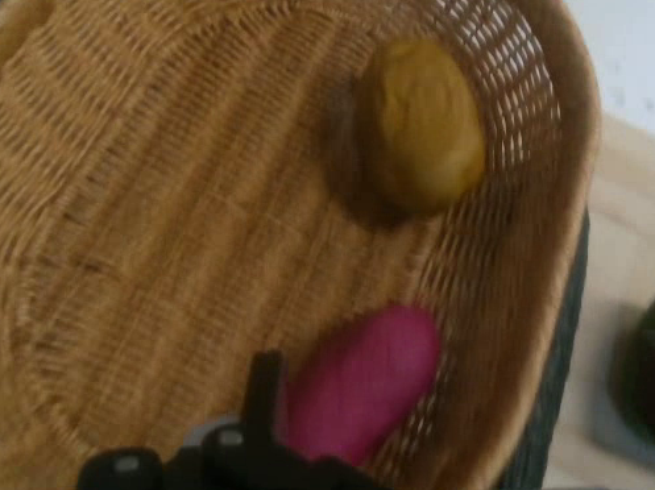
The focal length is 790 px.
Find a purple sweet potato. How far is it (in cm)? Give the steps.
Pixel: (364, 380)
Endpoints: (319, 346), (403, 419)
Apparent span = sqrt((403 - 319)^2 + (419 - 346)^2) = 111 px
Real span: about 4.8 cm
Depth = focal length * real span / apparent span = 790 * 4.8 / 111 = 34.2 cm
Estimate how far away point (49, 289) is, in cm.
35.0
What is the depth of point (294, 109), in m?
0.419
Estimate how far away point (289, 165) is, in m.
0.403
